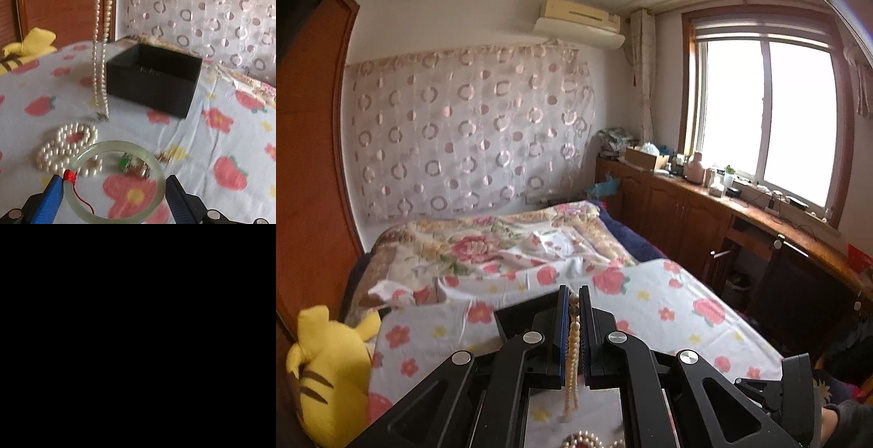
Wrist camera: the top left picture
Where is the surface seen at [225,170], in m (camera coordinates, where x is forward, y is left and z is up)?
(0.189, -0.106, -0.066)

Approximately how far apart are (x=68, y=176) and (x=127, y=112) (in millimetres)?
156

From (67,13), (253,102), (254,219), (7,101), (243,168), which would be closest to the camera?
(254,219)

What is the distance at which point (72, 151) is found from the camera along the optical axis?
0.604 feet

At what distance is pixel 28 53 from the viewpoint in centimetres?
61.8

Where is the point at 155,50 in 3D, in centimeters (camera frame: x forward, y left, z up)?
(33.6, -3.6, 11.8)

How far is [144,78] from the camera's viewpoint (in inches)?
9.42

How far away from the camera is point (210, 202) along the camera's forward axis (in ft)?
0.510

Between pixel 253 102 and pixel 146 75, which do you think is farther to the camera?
pixel 253 102

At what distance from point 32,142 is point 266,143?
34.1cm

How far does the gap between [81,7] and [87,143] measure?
111.9cm

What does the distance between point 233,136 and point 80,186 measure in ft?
0.703

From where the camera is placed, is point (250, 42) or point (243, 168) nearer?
point (243, 168)

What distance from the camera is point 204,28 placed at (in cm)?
178.4

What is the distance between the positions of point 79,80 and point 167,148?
202 mm

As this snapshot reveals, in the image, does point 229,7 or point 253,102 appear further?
point 229,7

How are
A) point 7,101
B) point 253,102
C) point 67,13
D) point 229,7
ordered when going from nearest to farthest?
point 7,101 < point 253,102 < point 67,13 < point 229,7

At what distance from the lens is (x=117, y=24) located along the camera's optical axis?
2.226 m

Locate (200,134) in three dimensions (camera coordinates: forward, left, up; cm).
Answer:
(23.3, -8.4, -2.9)

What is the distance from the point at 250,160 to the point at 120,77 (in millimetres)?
216

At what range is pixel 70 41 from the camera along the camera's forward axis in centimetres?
104.6

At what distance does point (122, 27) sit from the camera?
7.308 ft

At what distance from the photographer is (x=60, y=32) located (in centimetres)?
93.5
